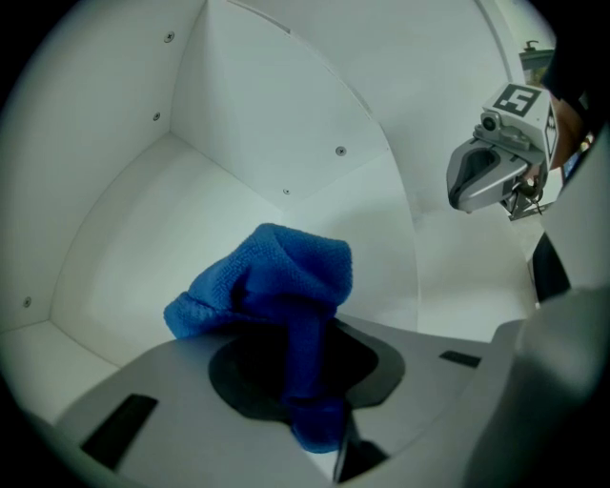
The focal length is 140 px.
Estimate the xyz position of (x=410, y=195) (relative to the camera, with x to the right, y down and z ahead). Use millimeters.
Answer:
(447, -202, 517)

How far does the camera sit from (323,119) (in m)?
0.148

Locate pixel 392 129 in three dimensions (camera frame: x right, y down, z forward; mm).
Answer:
(272, -359, 340)

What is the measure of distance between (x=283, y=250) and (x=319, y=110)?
0.596ft

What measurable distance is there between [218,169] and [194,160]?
0.161 feet

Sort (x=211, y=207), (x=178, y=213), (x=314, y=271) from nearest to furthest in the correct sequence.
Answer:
1. (x=314, y=271)
2. (x=178, y=213)
3. (x=211, y=207)

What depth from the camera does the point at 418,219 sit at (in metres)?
0.581

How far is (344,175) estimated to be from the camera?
0.686 feet

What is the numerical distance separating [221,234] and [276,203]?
0.134 metres

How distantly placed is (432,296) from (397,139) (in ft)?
1.869

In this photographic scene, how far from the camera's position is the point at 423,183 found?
0.455 metres

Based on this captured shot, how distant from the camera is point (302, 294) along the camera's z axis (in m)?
0.076

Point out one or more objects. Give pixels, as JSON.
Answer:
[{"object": "cloth", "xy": [275, 287]}, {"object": "white shelf floor", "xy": [161, 238]}]

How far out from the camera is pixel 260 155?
0.212 metres

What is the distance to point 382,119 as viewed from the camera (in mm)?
324

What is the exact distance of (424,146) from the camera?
1.148 ft

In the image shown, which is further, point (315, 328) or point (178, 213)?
point (178, 213)

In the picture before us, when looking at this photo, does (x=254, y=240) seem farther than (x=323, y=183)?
No
